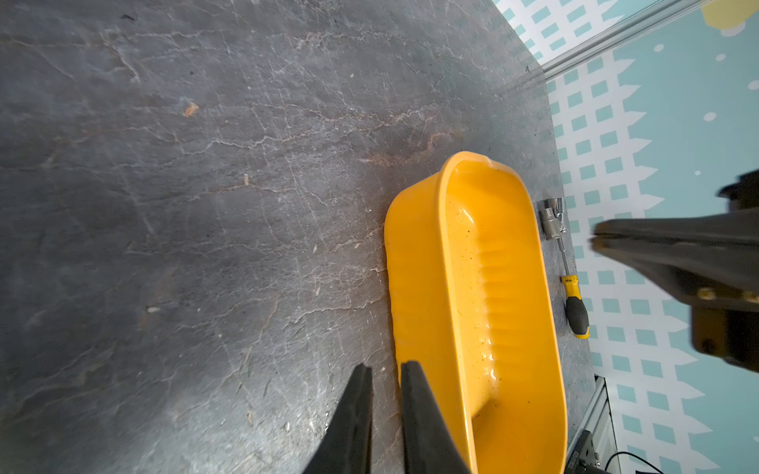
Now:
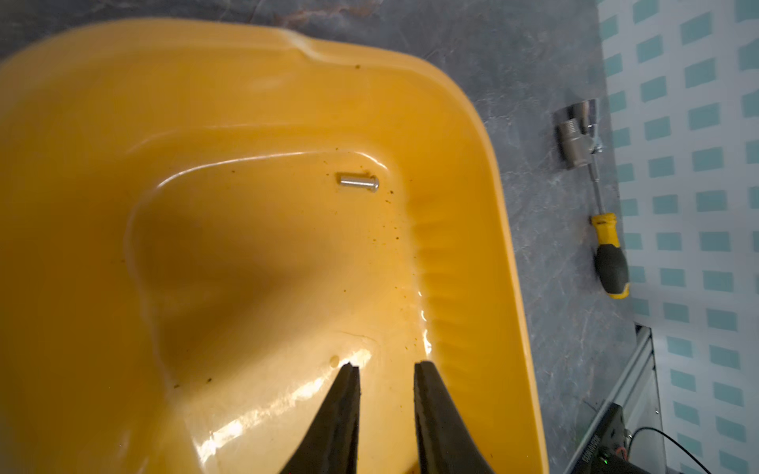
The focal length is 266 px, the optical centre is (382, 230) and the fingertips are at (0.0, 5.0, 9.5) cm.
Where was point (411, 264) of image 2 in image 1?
[477, 275]
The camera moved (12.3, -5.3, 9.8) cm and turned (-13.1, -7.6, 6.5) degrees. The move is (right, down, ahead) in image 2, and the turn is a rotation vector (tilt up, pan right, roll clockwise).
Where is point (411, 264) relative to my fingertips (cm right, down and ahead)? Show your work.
In image 1: (477, 275)
Lens distortion: small
Without the rotation = (477, 275) rotated by (13.1, 7.6, -6.5) degrees = (519, 201)
Parallax in x = 519 - 411 = 108 px
Pixels from centre = 519 - 382 = 137 px
Depth = (focal length · move right - pixels from centre · move ahead) / parallax = (266 · 12.3 - 137 · 9.8) / 108 = (3271.8 - 1342.6) / 108 = 1929.2 / 108 = 17.9 cm
Right of the camera = (x - centre x) · depth / focal length = (411 - 382) · 17.9 / 266 = 2.0 cm
Down from the camera = (y - centre y) · depth / focal length = (264 - 230) · 17.9 / 266 = 2.3 cm
Offset = (right, down, depth) - fingertips = (2.0, 2.3, 17.9) - (0.0, 5.0, 9.5) = (2.0, -2.7, 8.4) cm
Between the fingers? no
